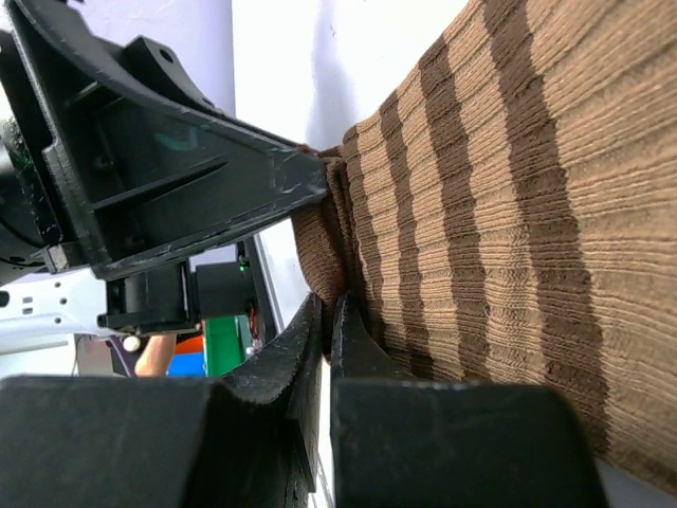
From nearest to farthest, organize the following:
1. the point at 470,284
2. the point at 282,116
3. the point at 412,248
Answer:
the point at 470,284
the point at 412,248
the point at 282,116

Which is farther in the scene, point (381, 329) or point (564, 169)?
point (381, 329)

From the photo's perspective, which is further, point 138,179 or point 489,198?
point 138,179

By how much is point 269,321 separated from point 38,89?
0.29 metres

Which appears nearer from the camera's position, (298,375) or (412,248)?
(298,375)

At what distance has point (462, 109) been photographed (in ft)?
0.28

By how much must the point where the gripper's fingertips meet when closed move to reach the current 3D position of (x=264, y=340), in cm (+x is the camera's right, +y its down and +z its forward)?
(-7.5, 6.8, 25.6)

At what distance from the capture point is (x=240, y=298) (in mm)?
456

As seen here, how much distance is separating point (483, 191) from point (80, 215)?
0.13 meters

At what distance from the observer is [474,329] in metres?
0.09

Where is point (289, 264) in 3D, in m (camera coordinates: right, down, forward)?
(-0.043, 0.009, 0.309)

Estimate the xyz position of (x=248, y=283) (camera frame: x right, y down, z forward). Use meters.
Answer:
(-0.109, 0.034, 0.459)

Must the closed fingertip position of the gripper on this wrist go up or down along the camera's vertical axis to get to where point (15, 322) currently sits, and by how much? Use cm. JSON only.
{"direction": "down", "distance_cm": 4.6}

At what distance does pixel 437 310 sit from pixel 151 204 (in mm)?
110

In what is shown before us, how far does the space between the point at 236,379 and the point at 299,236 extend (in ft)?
0.28

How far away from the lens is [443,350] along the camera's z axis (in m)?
0.10

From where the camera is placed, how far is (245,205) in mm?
142

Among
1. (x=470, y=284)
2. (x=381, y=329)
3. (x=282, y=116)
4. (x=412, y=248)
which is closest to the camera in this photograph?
(x=470, y=284)

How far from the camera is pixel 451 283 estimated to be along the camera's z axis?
0.320 feet

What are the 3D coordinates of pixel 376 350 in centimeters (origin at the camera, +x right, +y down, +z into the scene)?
(0.7, 2.2, 9.4)

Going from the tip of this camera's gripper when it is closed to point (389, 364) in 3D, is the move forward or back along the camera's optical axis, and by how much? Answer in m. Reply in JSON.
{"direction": "back", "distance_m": 0.063}

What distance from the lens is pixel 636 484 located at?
59 mm

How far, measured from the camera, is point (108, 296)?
15.62 inches

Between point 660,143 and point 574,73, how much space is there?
0.02 metres

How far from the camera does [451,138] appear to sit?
3.56 inches

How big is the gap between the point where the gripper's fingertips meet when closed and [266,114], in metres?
0.24

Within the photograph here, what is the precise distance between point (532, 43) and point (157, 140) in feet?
0.41
